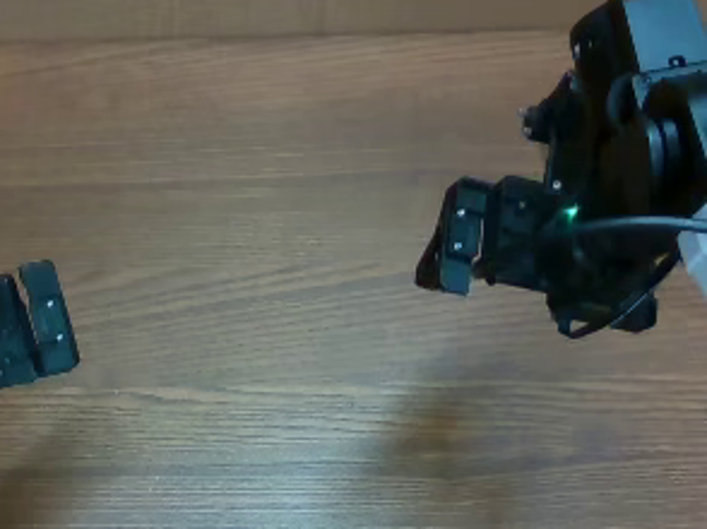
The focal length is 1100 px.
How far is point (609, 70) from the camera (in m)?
0.561
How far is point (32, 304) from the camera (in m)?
0.659
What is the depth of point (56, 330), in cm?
66.1
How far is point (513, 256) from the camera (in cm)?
63.3
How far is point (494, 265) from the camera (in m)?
0.629
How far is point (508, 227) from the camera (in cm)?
63.6
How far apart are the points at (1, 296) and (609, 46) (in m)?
0.356
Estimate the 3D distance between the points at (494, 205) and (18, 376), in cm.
29.7
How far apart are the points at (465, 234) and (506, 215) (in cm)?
2.6
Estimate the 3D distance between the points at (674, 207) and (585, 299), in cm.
14.9
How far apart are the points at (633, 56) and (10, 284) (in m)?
0.354
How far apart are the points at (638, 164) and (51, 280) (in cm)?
33.7
